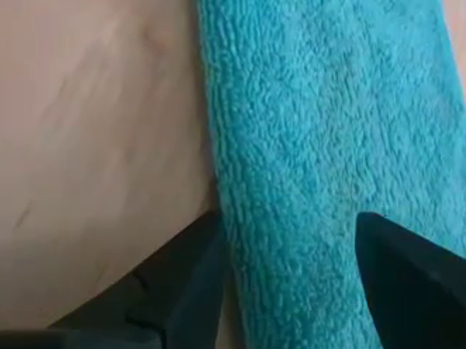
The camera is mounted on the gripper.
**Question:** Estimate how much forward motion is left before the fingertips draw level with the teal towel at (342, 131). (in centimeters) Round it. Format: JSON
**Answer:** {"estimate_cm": 4}

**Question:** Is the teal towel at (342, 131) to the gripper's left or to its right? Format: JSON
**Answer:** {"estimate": "right"}

